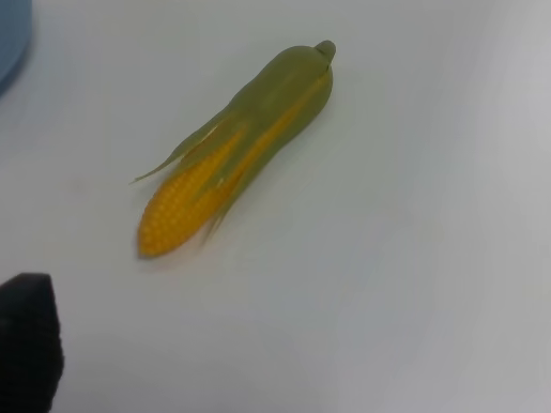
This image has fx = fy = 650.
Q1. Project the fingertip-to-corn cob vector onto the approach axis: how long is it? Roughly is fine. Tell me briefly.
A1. I'd say 0.28 meters.

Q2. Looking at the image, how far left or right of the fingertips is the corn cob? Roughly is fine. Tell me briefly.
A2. From here, 0.05 meters left.

